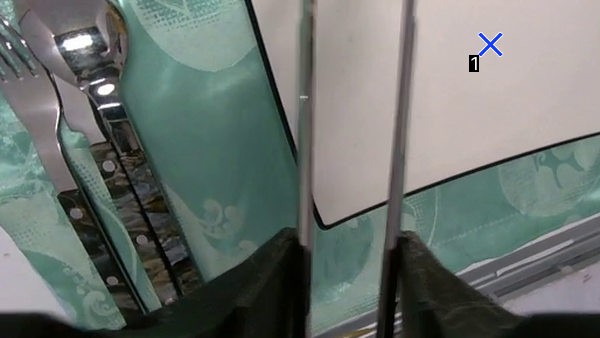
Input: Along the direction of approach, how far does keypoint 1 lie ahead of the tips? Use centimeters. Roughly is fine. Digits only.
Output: 15
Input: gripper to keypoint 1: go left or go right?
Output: right
